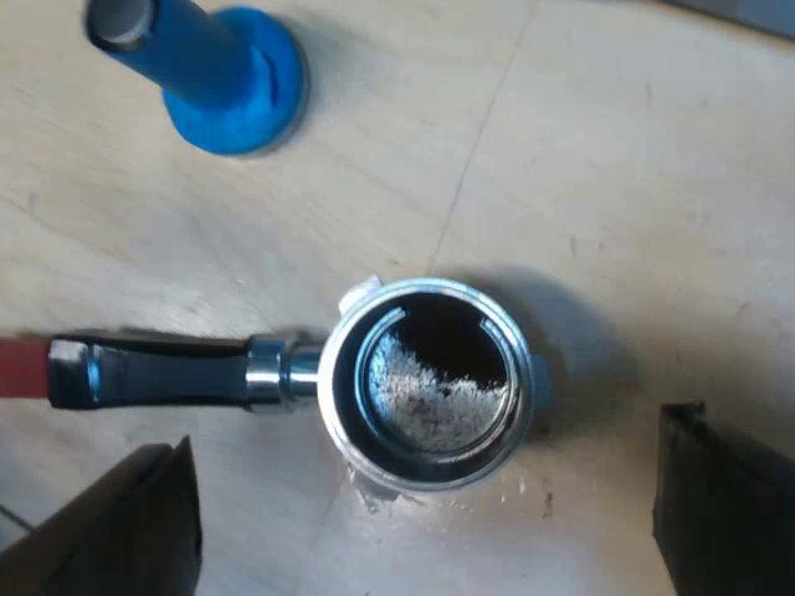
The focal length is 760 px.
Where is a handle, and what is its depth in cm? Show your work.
Location: (95, 371)
Endpoints: (183, 336), (183, 403)
Span in the image = 403 − 336 = 67 px
Physical span ≈ 2.3 cm
Depth = focal length × physical span / span in the image = 760 × 2.3 / 67 = 26.1 cm
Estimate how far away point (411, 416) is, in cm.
22.7
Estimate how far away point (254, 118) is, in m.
0.246
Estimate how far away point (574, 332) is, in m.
0.232
